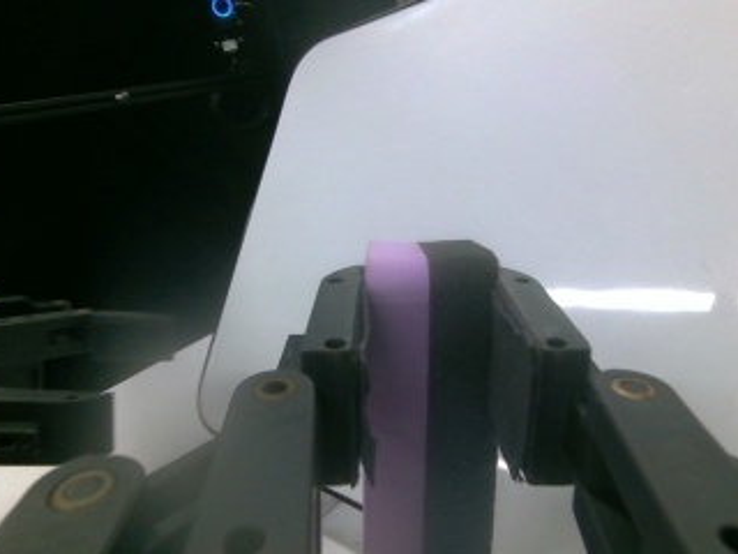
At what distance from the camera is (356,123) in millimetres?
322

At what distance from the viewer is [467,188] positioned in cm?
24.8

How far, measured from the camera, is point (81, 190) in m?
1.254

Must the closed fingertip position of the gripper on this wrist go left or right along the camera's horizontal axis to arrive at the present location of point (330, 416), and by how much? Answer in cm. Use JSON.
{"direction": "left", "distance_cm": 1.7}

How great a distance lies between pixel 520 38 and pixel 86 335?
0.845ft

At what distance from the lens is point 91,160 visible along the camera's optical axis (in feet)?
4.132

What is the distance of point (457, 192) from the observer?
25.0 centimetres

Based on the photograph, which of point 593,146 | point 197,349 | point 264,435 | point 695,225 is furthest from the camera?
point 197,349

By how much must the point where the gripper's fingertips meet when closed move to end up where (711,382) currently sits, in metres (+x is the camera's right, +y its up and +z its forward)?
(0.099, -0.028, 0.046)

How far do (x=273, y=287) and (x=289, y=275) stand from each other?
0.016 m

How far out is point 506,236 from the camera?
0.739ft

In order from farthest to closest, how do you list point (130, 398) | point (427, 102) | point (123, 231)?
point (123, 231)
point (130, 398)
point (427, 102)

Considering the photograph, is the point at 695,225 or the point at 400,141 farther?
the point at 400,141

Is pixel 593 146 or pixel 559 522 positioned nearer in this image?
pixel 559 522

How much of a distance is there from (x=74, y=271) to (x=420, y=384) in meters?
1.396

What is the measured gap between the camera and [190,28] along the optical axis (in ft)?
4.400

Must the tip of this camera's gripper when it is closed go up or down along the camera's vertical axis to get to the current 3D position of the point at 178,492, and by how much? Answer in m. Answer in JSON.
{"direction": "down", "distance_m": 0.020}

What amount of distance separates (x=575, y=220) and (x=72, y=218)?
133.2 centimetres

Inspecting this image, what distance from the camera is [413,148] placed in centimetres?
28.0

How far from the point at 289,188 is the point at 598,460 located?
1.015 feet

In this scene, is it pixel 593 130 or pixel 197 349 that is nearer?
pixel 593 130

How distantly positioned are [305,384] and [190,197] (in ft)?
4.862

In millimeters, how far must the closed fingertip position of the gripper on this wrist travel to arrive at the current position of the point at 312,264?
203

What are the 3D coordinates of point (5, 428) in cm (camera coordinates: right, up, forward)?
(-11.4, -4.7, 15.9)

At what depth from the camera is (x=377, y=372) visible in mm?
96

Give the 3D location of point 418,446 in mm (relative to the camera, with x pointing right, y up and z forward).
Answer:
(10, -33, 97)

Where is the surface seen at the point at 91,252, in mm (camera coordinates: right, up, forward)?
(-708, 62, 1292)
